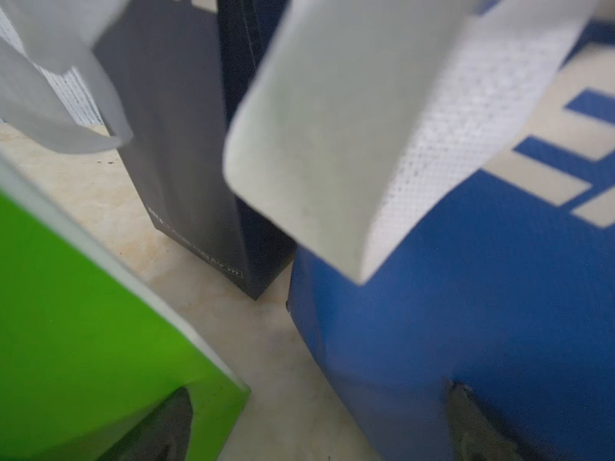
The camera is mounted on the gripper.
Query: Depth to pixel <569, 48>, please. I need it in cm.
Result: Roughly 4.7 centimeters.
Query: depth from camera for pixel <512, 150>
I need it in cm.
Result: Roughly 5.6 centimeters.
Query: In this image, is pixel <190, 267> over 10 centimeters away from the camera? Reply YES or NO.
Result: YES.
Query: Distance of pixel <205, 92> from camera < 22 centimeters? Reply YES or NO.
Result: YES.
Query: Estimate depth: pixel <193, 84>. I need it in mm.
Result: Roughly 113 millimeters.
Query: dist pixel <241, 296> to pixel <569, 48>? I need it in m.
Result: Roughly 0.205 meters.
